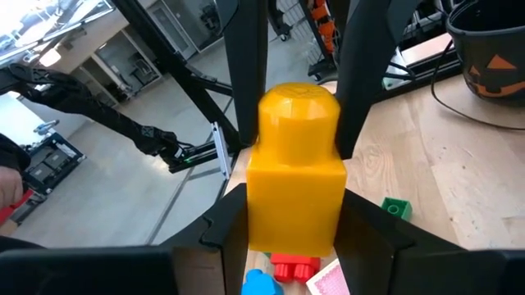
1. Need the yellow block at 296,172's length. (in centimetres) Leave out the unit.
6.2
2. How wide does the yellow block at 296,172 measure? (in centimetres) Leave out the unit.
3.1
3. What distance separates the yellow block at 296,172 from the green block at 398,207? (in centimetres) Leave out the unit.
31.7
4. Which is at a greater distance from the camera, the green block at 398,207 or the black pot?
black pot
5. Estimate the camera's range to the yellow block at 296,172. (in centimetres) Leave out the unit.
8.5
